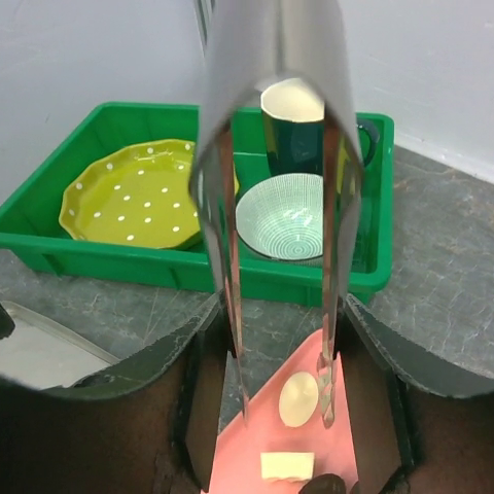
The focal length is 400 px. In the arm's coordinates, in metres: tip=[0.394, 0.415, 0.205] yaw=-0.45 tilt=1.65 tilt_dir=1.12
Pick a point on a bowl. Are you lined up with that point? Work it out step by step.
Bowl: at (281, 211)
Going straight down, the gripper lands at: (294, 451)
Error right in the picture ≈ -0.009 m
Error up in the picture ≈ 0.217 m
Picture right, in the arm's axes = (cos(yaw), sin(yaw)) = (cos(-0.45), sin(-0.45)) = (0.900, -0.435)
Picture up, in the arm's axes = (-sin(yaw), cos(yaw)) = (0.435, 0.900)
Move = error right × picture right + error up × picture up = -0.009 × (0.900, -0.435) + 0.217 × (0.435, 0.900) = (0.086, 0.199) m
New position = tip + move = (0.394, 0.415) + (0.086, 0.199) = (0.480, 0.614) m
Distance to move = √(0.086² + 0.199²) = 0.217 m
Lined up (within 0.02 m)? 0.217 ≥ 0.02, so no
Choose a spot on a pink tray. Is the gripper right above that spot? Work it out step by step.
Pink tray: at (237, 465)
Going straight down, the gripper lands at: (294, 451)
Error right in the picture ≈ -0.040 m
Error up in the picture ≈ -0.003 m
Picture right, in the arm's axes = (cos(yaw), sin(yaw)) = (cos(-0.45), sin(-0.45)) = (0.900, -0.435)
Picture up, in the arm's axes = (-sin(yaw), cos(yaw)) = (0.435, 0.900)
Move = error right × picture right + error up × picture up = -0.040 × (0.900, -0.435) + (-0.003) × (0.435, 0.900) = (-0.037, 0.015) m
New position = tip + move = (0.394, 0.415) + (-0.037, 0.015) = (0.357, 0.430) m
Distance to move = √((-0.037)² + 0.015²) = 0.040 m
Lined up (within 0.02 m)? 0.040 ≥ 0.02, so no
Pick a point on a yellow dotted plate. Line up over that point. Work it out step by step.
Yellow dotted plate: at (130, 200)
Going straight down, the gripper lands at: (294, 451)
Error right in the picture ≈ -0.184 m
Error up in the picture ≈ 0.272 m
Picture right, in the arm's axes = (cos(yaw), sin(yaw)) = (cos(-0.45), sin(-0.45)) = (0.900, -0.435)
Picture up, in the arm's axes = (-sin(yaw), cos(yaw)) = (0.435, 0.900)
Move = error right × picture right + error up × picture up = -0.184 × (0.900, -0.435) + 0.272 × (0.435, 0.900) = (-0.047, 0.325) m
New position = tip + move = (0.394, 0.415) + (-0.047, 0.325) = (0.347, 0.740) m
Distance to move = √((-0.047)² + 0.325²) = 0.328 m
Lined up to begin with (within 0.02 m)? 0.328 ≥ 0.02, so no
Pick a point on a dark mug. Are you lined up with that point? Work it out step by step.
Dark mug: at (292, 108)
Going straight down, the gripper lands at: (294, 451)
Error right in the picture ≈ 0.006 m
Error up in the picture ≈ 0.276 m
Picture right, in the arm's axes = (cos(yaw), sin(yaw)) = (cos(-0.45), sin(-0.45)) = (0.900, -0.435)
Picture up, in the arm's axes = (-sin(yaw), cos(yaw)) = (0.435, 0.900)
Move = error right × picture right + error up × picture up = 0.006 × (0.900, -0.435) + 0.276 × (0.435, 0.900) = (0.125, 0.246) m
New position = tip + move = (0.394, 0.415) + (0.125, 0.246) = (0.519, 0.661) m
Distance to move = √(0.125² + 0.246²) = 0.276 m
Lined up (within 0.02 m)? 0.276 ≥ 0.02, so no
